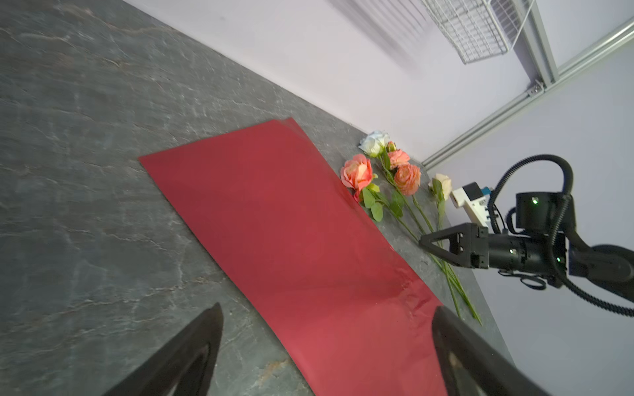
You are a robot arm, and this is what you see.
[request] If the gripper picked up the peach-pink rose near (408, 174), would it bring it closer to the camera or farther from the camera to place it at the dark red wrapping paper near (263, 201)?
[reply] closer
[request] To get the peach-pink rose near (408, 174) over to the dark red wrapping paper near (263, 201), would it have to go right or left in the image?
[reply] left
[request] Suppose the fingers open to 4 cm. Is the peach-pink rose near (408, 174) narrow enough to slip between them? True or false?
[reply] False
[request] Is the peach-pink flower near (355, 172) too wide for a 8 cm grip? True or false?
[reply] False
